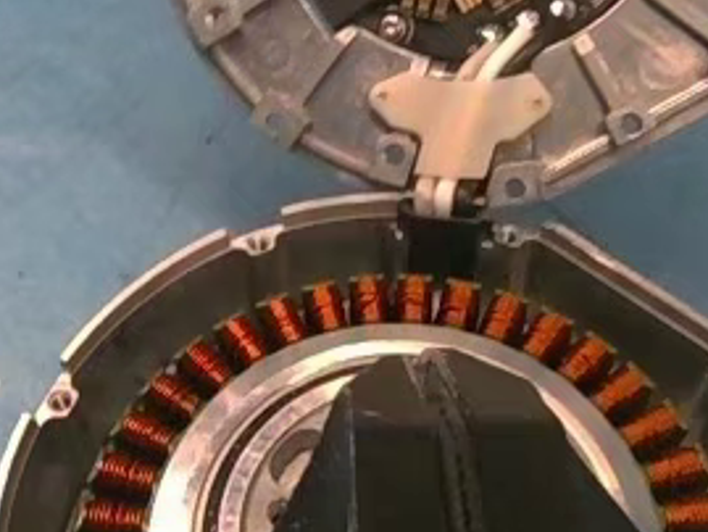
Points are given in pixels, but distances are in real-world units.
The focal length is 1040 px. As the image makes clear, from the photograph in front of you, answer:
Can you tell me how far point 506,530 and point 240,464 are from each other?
71mm

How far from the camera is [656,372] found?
0.446 feet

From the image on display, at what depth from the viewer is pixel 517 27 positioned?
147 millimetres

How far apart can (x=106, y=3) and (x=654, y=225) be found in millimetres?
122

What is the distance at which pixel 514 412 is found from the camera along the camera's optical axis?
0.279ft

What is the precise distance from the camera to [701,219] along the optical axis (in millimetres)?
187

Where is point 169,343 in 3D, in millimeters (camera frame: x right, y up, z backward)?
(-26, -11, -143)

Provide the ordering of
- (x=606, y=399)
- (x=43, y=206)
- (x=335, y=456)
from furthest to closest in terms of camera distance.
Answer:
1. (x=43, y=206)
2. (x=606, y=399)
3. (x=335, y=456)

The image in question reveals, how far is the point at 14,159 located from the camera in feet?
0.64

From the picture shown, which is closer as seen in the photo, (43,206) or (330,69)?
(330,69)

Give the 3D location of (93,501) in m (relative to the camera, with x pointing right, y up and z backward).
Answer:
(-0.034, -0.031, -0.135)

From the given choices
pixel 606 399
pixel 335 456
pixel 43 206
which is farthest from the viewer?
pixel 43 206

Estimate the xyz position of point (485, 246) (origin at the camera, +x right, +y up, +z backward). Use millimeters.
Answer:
(18, 3, -145)

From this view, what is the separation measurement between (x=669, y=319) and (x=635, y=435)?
0.01 meters

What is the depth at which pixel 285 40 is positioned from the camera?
5.81 inches

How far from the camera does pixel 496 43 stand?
14.6 cm

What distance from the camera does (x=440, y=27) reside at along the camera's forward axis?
14.9 cm

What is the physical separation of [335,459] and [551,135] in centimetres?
7.9

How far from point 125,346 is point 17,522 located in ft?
0.09

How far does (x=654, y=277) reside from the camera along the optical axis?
179 millimetres

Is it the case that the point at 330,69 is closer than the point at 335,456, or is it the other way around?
the point at 335,456

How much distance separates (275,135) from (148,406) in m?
0.04
